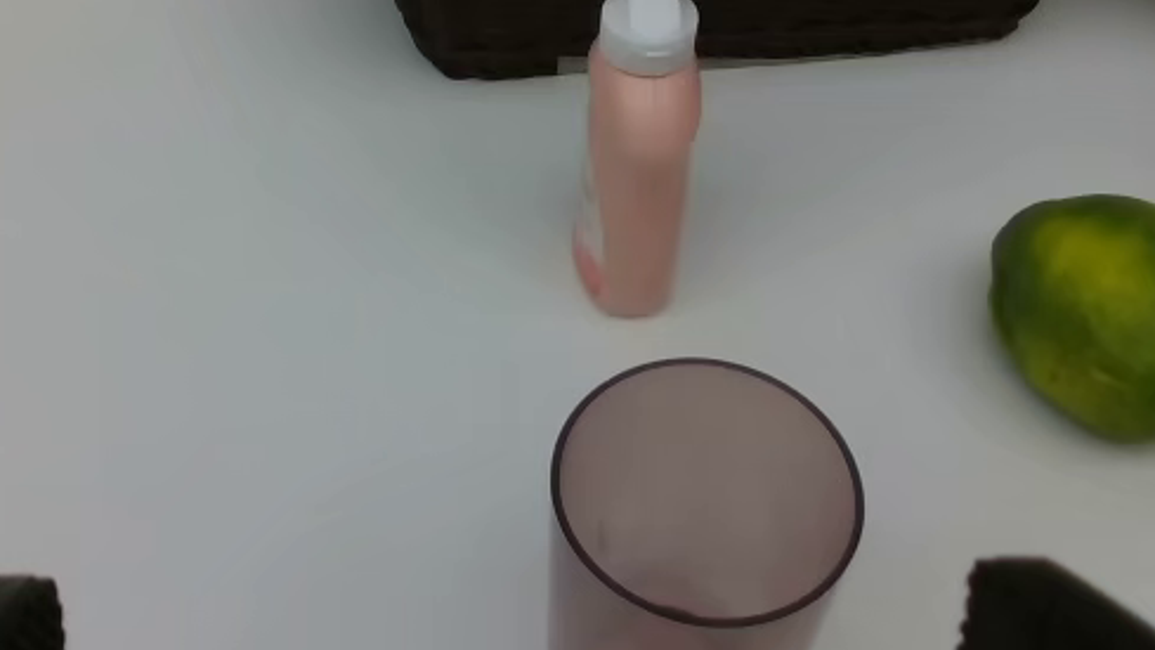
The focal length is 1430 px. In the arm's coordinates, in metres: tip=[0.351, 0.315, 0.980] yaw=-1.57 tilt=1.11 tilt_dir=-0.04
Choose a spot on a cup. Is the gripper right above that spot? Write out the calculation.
Cup: pixel (707, 490)
Where the gripper would land: below the image
Error right in the image ≈ 0.073 m
Error up in the image ≈ 0.138 m
Image right, in the arm's axes = (cos(yaw), sin(yaw)) = (cos(-1.57), sin(-1.57)) = (0.001, -1.000)
Image up, in the arm's axes = (-sin(yaw), cos(yaw)) = (1.000, 0.001)
Move = error right · image right + error up · image up = 0.073 · (0.001, -1.000) + 0.138 · (1.000, 0.001) = (0.138, -0.073) m
Target = tip + move = (0.351, 0.315) + (0.138, -0.073) = (0.489, 0.242) m
Length of the move = √(0.138² + (-0.073)²) = 0.156 m
Lined up (within 0.02 m)? 0.156 ≥ 0.02, so no
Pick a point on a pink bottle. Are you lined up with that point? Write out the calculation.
Pink bottle: pixel (643, 72)
Where the gripper would land: below the image
Error right in the image ≈ 0.059 m
Error up in the image ≈ 0.249 m
Image right, in the arm's axes = (cos(yaw), sin(yaw)) = (cos(-1.57), sin(-1.57)) = (0.001, -1.000)
Image up, in the arm's axes = (-sin(yaw), cos(yaw)) = (1.000, 0.001)
Move = error right · image right + error up · image up = 0.059 · (0.001, -1.000) + 0.249 · (1.000, 0.001) = (0.249, -0.059) m
Target = tip + move = (0.351, 0.315) + (0.249, -0.059) = (0.600, 0.256) m
Length of the move = √(0.249² + (-0.059)²) = 0.256 m
Lined up (within 0.02 m)? 0.256 ≥ 0.02, so no
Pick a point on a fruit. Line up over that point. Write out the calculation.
Fruit: pixel (1101, 301)
Where the gripper would land: below the image
Error right in the image ≈ 0.193 m
Error up in the image ≈ 0.201 m
Image right, in the arm's axes = (cos(yaw), sin(yaw)) = (cos(-1.57), sin(-1.57)) = (0.001, -1.000)
Image up, in the arm's axes = (-sin(yaw), cos(yaw)) = (1.000, 0.001)
Move = error right · image right + error up · image up = 0.193 · (0.001, -1.000) + 0.201 · (1.000, 0.001) = (0.201, -0.193) m
Target = tip + move = (0.351, 0.315) + (0.201, -0.193) = (0.552, 0.122) m
Length of the move = √(0.201² + (-0.193)²) = 0.279 m
Lined up before moving (within 0.02 m)? 0.279 ≥ 0.02, so no
